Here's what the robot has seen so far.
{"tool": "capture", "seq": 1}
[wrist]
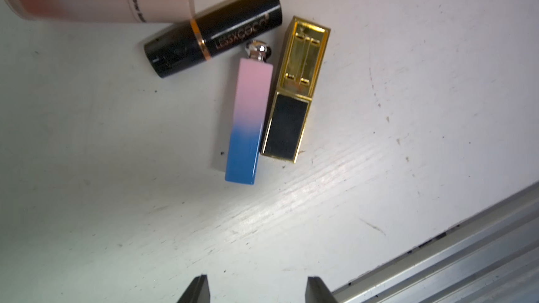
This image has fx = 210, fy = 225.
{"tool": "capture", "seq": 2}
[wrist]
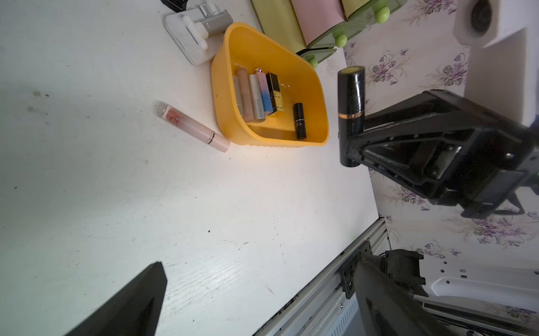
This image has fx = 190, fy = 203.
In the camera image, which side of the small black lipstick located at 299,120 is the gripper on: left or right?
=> left
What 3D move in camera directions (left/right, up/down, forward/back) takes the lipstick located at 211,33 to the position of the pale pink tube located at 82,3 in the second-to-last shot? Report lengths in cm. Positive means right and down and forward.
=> -6.6, -1.2, -0.5
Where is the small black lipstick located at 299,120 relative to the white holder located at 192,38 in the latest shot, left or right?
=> right
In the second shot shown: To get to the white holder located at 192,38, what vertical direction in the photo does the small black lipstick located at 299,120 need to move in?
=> up
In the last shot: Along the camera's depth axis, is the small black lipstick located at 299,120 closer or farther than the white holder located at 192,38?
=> farther
